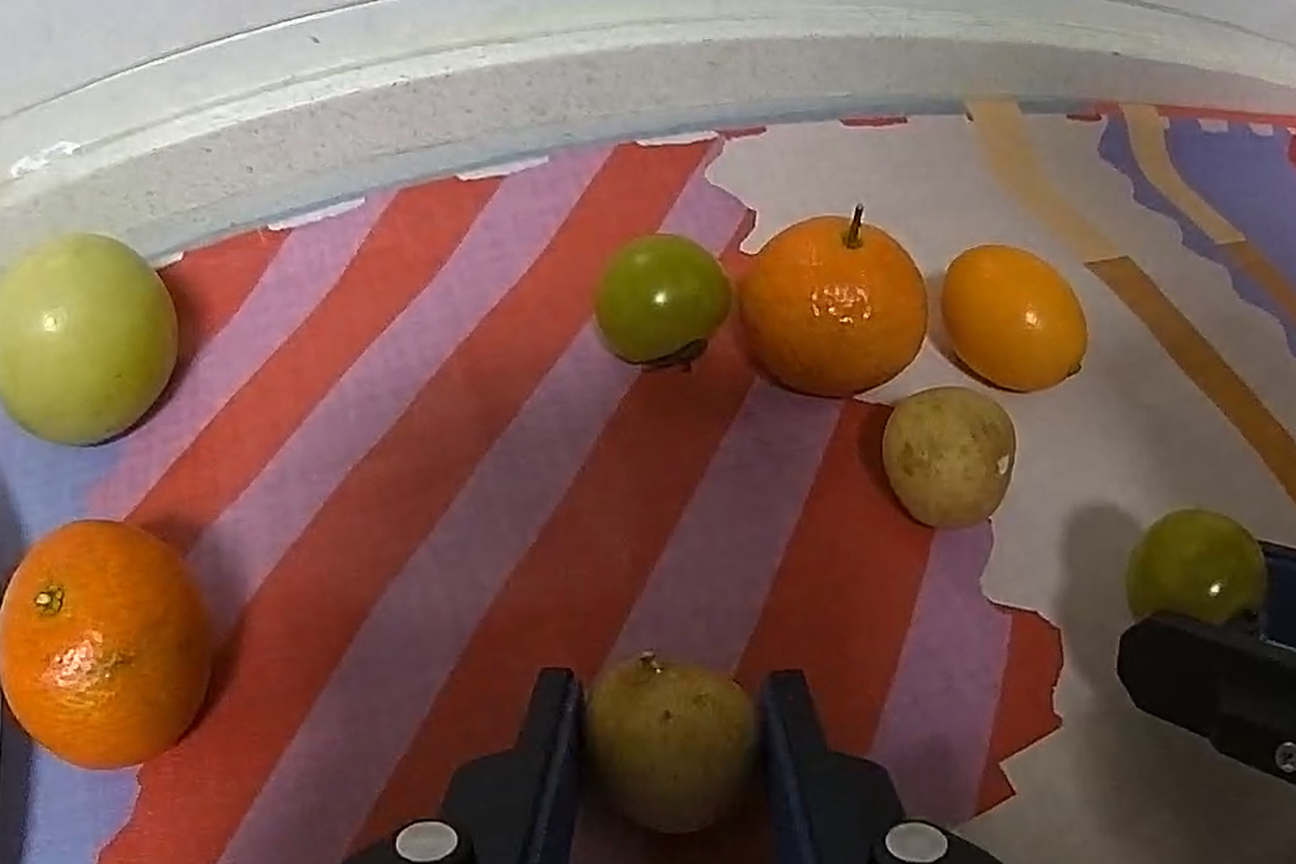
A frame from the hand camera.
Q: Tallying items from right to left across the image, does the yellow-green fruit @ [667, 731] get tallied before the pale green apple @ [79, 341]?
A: yes
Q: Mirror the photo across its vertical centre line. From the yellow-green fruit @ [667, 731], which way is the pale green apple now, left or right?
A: right
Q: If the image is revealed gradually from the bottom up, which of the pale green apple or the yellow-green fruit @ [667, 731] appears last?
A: the pale green apple
